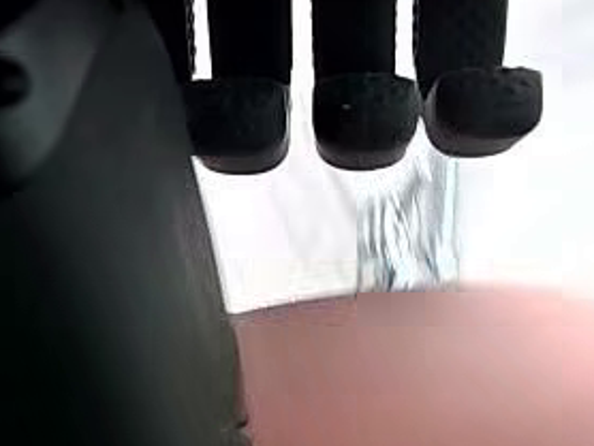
What is the depth value of the point at (x=157, y=163)?
A: 6 cm
B: 12 cm
C: 3 cm
D: 2 cm
A
the camera and the point at (x=428, y=293) less than 30 cm apart?
A: No
B: Yes
B
How far from the camera would you say the point at (x=268, y=156) is?
A: 8 cm
B: 12 cm
C: 6 cm
D: 18 cm
B
Is the point at (x=315, y=299) more in the foreground than the point at (x=503, y=167)?
A: Yes
B: No
A
Report the point-to-point distance between the point at (x=503, y=167) and the point at (x=454, y=176). Round it.
4 cm
Let me know the depth of the point at (x=577, y=276).
A: 12 cm
B: 7 cm
C: 41 cm
D: 23 cm
C
what's the real distance the point at (x=315, y=299) to the point at (x=268, y=156)
A: 5 cm
B: 4 cm
C: 7 cm
B
